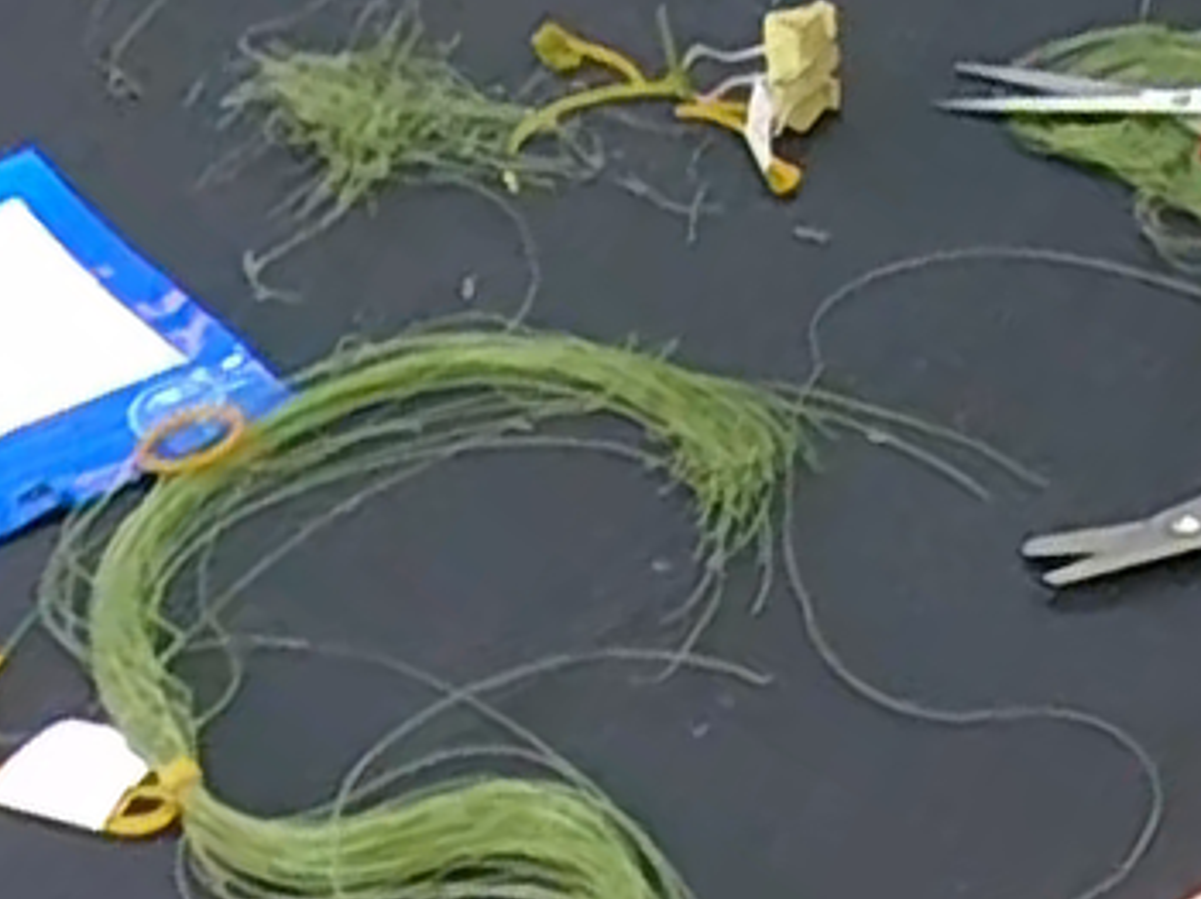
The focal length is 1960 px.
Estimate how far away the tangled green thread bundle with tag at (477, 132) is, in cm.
46.6
